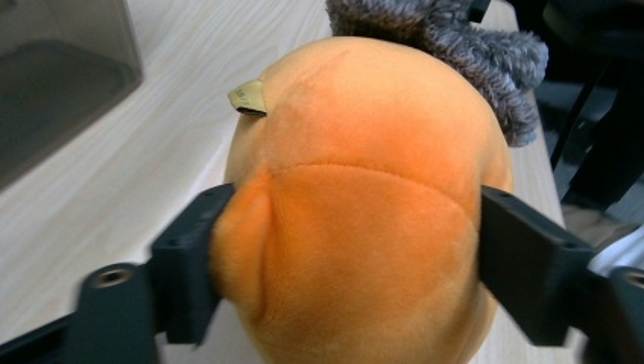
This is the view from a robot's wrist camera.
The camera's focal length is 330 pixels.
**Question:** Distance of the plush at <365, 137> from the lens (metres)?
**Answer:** ~0.076 m

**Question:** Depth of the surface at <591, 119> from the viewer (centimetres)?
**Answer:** ~125.9 cm

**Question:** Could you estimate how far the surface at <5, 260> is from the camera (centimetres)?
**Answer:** ~16.7 cm

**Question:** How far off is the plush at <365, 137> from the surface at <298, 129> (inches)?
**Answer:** ~0.6 in

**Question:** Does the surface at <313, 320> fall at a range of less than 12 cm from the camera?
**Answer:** yep

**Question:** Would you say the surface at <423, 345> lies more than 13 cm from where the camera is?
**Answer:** nope

